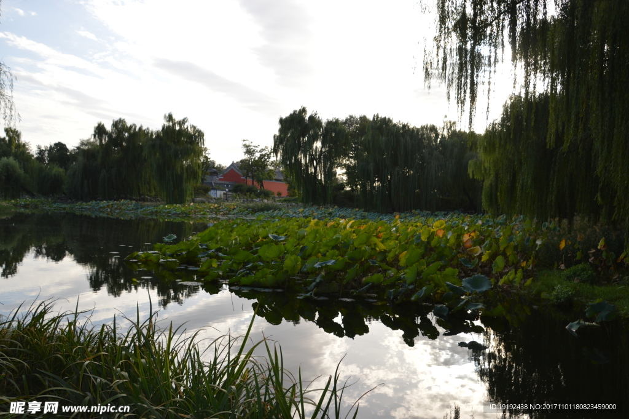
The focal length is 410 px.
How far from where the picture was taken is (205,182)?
174 ft

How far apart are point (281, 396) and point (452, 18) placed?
4.22 meters

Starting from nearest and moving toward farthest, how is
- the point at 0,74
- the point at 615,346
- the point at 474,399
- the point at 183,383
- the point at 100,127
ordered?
the point at 183,383 → the point at 474,399 → the point at 615,346 → the point at 0,74 → the point at 100,127

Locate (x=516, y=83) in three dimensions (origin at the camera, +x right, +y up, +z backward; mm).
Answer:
(2030, 1267, -4164)

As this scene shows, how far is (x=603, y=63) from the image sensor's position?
3.17m

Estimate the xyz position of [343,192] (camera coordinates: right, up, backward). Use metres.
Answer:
(1.65, 0.99, -23.92)

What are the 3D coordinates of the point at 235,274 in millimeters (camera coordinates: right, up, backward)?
(-978, -807, -5129)

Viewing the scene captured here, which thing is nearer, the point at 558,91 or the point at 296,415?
the point at 296,415

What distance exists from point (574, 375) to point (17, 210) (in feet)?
74.4

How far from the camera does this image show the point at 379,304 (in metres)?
4.21

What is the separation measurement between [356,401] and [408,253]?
2239mm

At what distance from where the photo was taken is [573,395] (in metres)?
2.31

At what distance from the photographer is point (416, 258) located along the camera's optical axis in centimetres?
415

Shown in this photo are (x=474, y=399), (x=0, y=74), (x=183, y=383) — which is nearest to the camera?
(x=183, y=383)

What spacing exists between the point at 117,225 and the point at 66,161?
122 feet

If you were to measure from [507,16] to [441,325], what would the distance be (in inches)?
121

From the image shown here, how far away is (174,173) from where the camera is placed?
2219 cm

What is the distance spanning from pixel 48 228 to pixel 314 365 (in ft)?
36.7

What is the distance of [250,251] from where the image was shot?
5492mm

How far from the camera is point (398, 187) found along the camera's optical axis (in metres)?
16.5

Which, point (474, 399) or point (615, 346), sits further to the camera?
point (615, 346)

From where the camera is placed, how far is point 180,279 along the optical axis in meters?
5.20

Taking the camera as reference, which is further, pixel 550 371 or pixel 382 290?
pixel 382 290
